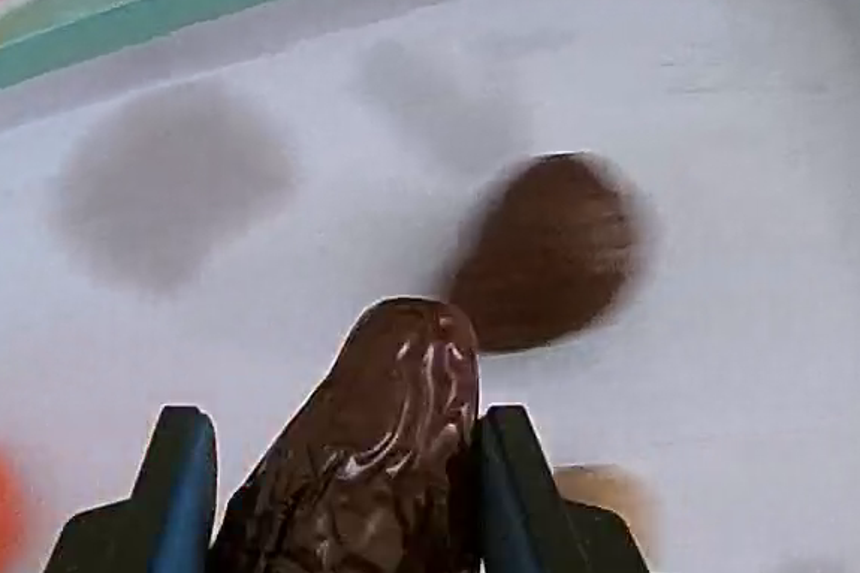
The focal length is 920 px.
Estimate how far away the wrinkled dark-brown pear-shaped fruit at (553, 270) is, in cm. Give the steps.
Actual size ≈ 3.2 cm
Opposite edges: (491, 195), (594, 321)
Size in the image = √((594 - 491)² + (321 - 195)²) = 163 px
Distance from the camera = focal length · actual size / size in the image = 920 · 3.2 / 163 = 18.1 cm
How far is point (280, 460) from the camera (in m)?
0.11
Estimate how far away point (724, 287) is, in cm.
19.0
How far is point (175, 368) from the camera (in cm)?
20.2
